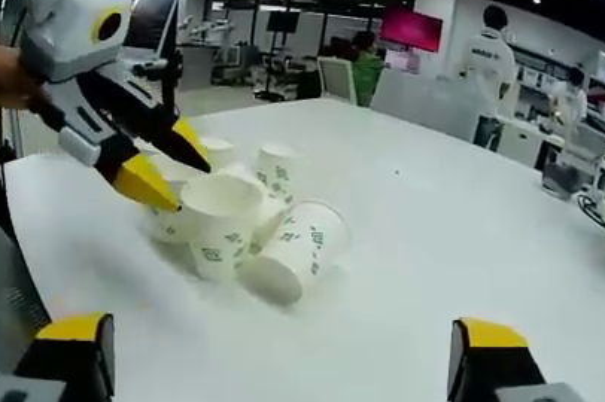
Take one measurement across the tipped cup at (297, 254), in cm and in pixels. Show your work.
Real size ≈ 5.2 cm
Opposite edges: (274, 233), (318, 274)
Apparent size = √((318 − 274)² + (274 − 233)²) = 60 px
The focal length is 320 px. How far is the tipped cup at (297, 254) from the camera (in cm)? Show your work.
Distance from the camera = focal length × real size / apparent size = 320 × 5.2 / 60 = 27.7 cm
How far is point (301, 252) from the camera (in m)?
0.259
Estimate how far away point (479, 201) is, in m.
0.539
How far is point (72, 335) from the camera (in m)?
0.071
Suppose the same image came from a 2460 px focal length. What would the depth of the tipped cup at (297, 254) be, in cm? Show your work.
Distance from the camera = focal length × real size / apparent size = 2460 × 5.2 / 60 = 213.2 cm
